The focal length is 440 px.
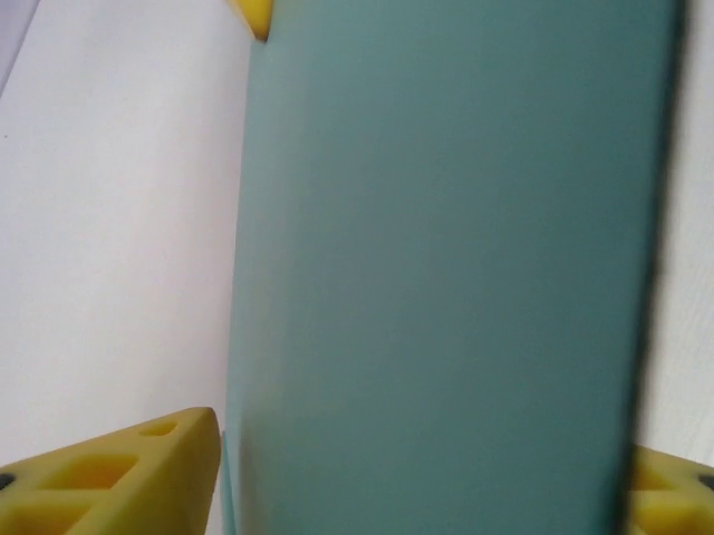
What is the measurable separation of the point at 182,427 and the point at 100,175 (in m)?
0.296

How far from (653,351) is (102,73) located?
0.403 m

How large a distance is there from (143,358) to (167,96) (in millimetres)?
180

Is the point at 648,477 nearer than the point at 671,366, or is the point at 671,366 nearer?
the point at 648,477

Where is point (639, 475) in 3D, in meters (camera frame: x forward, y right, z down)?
(0.068, 0.045, 0.033)

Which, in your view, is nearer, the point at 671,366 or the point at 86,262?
the point at 671,366

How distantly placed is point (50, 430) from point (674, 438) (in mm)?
342

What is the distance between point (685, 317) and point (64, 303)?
1.168 feet

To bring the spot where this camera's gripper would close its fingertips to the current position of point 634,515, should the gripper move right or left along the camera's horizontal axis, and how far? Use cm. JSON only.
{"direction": "right", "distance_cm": 3.5}

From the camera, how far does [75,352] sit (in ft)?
0.942

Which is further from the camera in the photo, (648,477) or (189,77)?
(189,77)

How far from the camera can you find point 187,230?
0.895 ft

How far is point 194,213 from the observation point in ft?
0.898

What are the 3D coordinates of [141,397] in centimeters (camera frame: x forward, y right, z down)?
(26.0, -12.7, 7.8)

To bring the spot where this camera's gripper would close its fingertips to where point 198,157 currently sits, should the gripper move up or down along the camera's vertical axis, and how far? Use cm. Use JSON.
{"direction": "up", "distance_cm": 10.6}

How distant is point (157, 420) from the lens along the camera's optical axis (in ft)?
0.272

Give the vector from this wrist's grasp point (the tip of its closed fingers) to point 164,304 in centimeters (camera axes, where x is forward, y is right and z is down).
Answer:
(17.4, -11.8, -1.2)

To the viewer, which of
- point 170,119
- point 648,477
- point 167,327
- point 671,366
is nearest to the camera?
point 648,477

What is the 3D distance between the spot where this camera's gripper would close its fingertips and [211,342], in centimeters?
17.7

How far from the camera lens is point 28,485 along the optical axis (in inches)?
2.38

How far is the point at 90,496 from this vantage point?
58mm

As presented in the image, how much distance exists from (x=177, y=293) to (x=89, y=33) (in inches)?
9.91

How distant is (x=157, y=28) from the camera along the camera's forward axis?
32.5 cm

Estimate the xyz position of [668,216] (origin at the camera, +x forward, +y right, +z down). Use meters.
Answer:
(0.178, 0.130, -0.021)

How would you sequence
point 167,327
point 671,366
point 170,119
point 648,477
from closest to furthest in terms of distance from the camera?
point 648,477
point 671,366
point 167,327
point 170,119

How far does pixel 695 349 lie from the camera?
166mm

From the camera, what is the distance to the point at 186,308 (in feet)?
0.855
